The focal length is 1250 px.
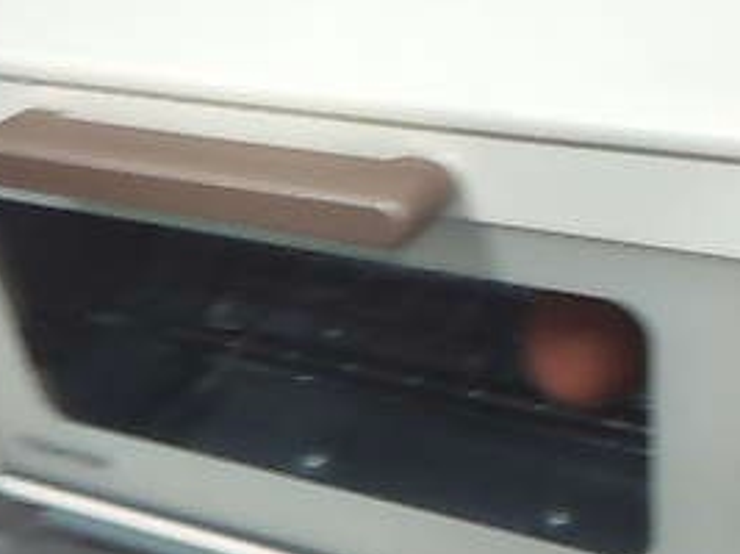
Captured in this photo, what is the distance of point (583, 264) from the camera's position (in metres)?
0.294

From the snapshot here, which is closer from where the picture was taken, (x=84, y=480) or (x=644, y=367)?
(x=644, y=367)

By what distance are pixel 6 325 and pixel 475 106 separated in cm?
21.0

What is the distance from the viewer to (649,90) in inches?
11.02

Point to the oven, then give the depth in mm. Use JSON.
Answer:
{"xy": [669, 6], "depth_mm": 320}

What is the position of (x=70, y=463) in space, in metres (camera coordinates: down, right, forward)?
(0.068, -0.107, 0.455)

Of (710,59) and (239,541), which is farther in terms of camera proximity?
(239,541)

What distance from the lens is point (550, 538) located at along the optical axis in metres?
0.355

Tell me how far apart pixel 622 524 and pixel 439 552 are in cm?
6.6

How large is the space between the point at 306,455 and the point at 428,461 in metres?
0.050

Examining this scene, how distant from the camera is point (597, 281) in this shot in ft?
0.967

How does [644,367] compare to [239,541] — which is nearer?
[644,367]

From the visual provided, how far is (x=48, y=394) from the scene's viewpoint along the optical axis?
445 mm

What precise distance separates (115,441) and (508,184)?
205mm

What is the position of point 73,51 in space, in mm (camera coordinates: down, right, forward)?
(-60, -79, 351)

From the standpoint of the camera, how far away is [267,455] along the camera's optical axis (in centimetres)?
43.5

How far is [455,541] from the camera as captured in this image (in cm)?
37.4

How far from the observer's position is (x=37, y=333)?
1.437ft
